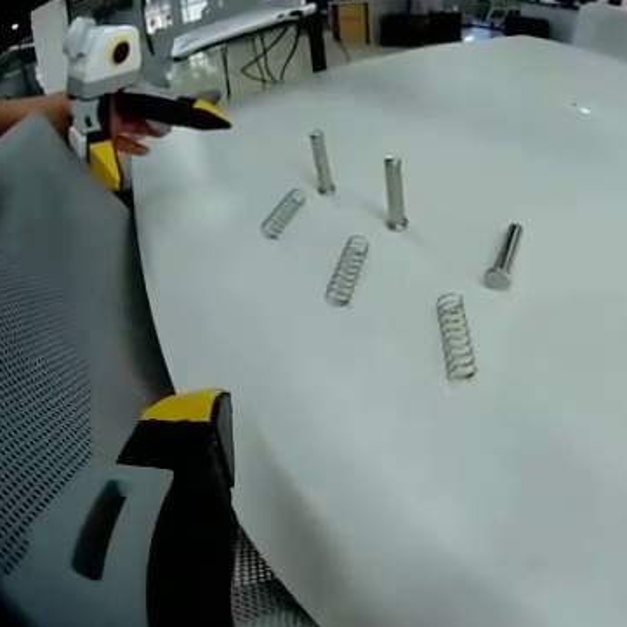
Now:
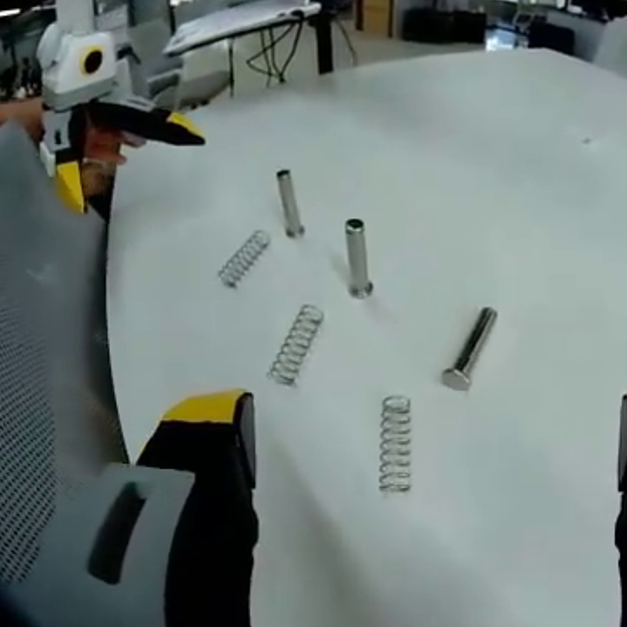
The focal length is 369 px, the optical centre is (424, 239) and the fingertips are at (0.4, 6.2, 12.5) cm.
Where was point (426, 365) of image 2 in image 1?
[468, 271]
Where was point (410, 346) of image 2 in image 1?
[449, 262]
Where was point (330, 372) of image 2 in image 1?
[380, 292]
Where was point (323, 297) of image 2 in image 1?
[364, 233]
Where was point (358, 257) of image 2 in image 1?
[395, 192]
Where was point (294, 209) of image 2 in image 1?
[326, 168]
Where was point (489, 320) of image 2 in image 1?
[516, 232]
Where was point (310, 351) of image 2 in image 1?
[360, 276]
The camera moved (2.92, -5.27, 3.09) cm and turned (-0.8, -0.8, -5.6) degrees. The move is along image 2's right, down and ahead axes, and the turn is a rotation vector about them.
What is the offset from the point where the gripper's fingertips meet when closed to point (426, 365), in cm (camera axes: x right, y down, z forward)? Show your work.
In image 1: (468, 271)
Lens distortion: small
Corrected for the turn = (468, 271) rotated by (0.8, 0.8, 5.6) degrees = (470, 270)
Parallax in y = 270 − 365 = -95 px
Pixels from centre = 270 − 239 = 31 px
Depth = (focal length × move down − pixels from centre × move ahead) / parallax = (369 × (-5.27) − 31 × 3.09) / (-95) = (-1944.63 − 95.79) / (-95) = -2040.42 / (-95) = 21.5 cm
Right of the camera ≈ 0.1 cm
Down from the camera ≈ 7.6 cm
From the fingertips = (right, down, depth) − fingertips = (0.1, 7.6, 21.5) − (0.4, 6.2, 12.5) = (-0.3, 1.4, 9.0) cm
Between the fingers? no
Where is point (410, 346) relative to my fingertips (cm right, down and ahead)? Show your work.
In image 1: (449, 262)
Lens distortion: small
Corrected for the turn = (449, 262) rotated by (0.8, 0.8, 5.6) degrees = (452, 259)
Parallax in y = 259 − 346 = -87 px
Pixels from centre = 259 − 239 = 20 px
Depth = (focal length × move down − pixels from centre × move ahead) / parallax = (369 × (-5.27) − 20 × 3.09) / (-87) = (-1944.63 − 61.8) / (-87) = -2006.43 / (-87) = 23.1 cm
Right of the camera ≈ -0.9 cm
Down from the camera ≈ 6.9 cm
From the fingertips = (right, down, depth) − fingertips = (-0.9, 6.9, 23.1) − (0.4, 6.2, 12.5) = (-1.3, 0.7, 10.6) cm
Between the fingers? no
